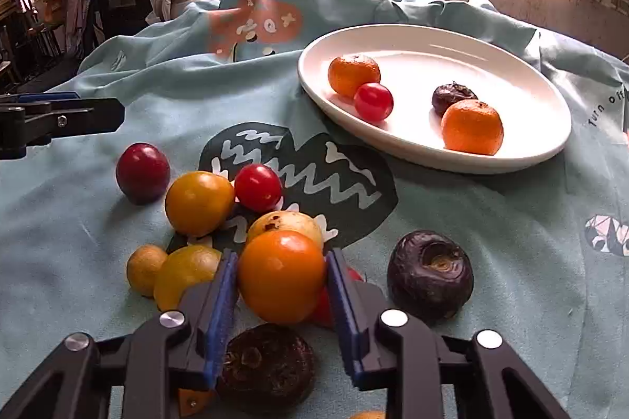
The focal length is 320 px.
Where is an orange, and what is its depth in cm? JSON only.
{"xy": [280, 266], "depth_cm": 10.5}
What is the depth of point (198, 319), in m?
0.081
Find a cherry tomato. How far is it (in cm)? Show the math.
Pixel: (256, 183)
Endpoints: (237, 174), (278, 200)
Size in the image = sqrt((278 - 237)^2 + (200 - 174)^2) = 49 px
True size: about 2.9 cm
Distance from the camera = focal length * true size / size in the image = 320 * 2.9 / 49 = 18.9 cm
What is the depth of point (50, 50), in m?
2.485
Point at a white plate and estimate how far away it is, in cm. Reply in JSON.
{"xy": [417, 60], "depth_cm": 31.9}
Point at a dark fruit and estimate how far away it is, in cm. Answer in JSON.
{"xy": [428, 270], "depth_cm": 13.2}
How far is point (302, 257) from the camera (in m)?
0.108
